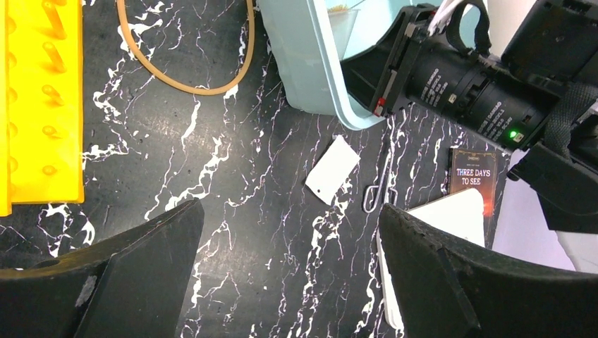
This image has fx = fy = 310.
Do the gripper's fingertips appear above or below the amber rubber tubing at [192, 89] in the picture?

below

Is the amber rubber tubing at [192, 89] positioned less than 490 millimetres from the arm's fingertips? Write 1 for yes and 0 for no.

1

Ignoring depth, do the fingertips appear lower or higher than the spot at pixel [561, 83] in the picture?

lower

